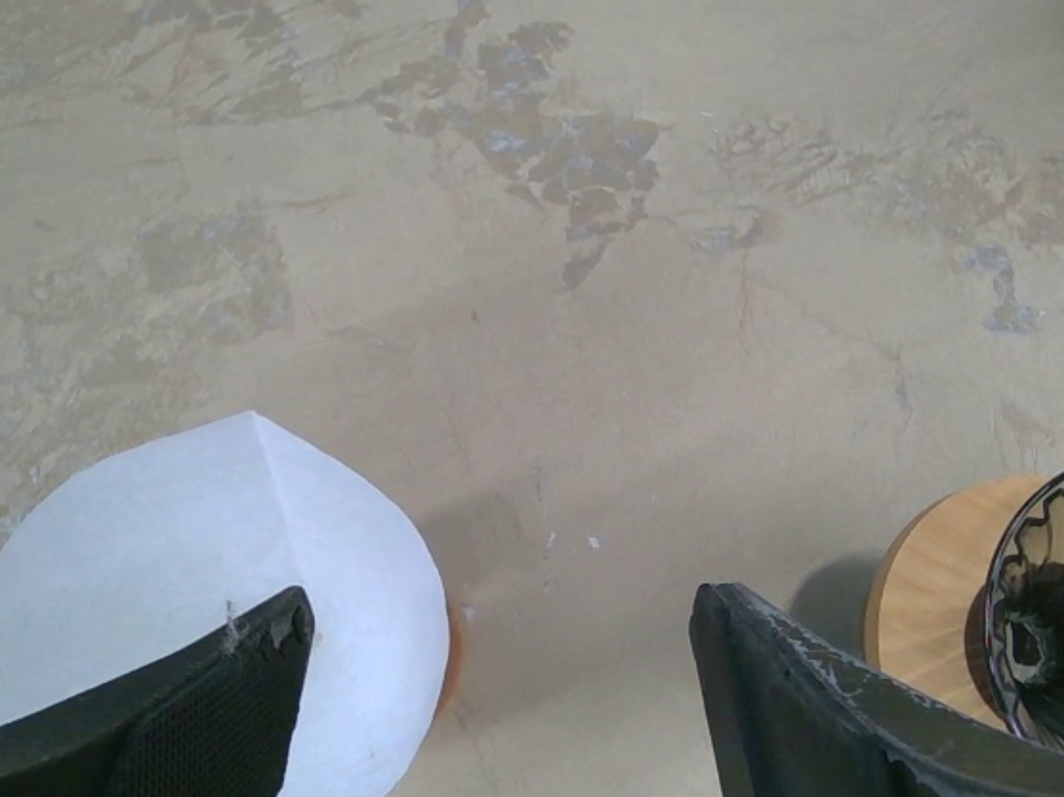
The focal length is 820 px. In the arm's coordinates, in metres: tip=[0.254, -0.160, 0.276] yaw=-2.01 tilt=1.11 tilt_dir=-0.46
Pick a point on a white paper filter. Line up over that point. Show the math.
White paper filter: at (220, 515)
Where the gripper would land: (520, 666)
Offset right in the image ≈ -0.074 m
Offset up in the image ≈ 0.027 m
Image right, in the arm's axes = (cos(yaw), sin(yaw)) = (cos(-2.01), sin(-2.01)) = (-0.425, -0.905)
Image up, in the arm's axes = (-sin(yaw), cos(yaw)) = (0.905, -0.425)
Move = offset right * image right + offset up * image up = -0.074 * (-0.425, -0.905) + 0.027 * (0.905, -0.425) = (0.056, 0.055) m
Goal = tip + move = (0.254, -0.160) + (0.056, 0.055) = (0.310, -0.105) m
Length of the move = sqrt(0.056^2 + 0.055^2) = 0.078 m
Already lined up (within 0.02 m)? 0.078 >= 0.02, so no
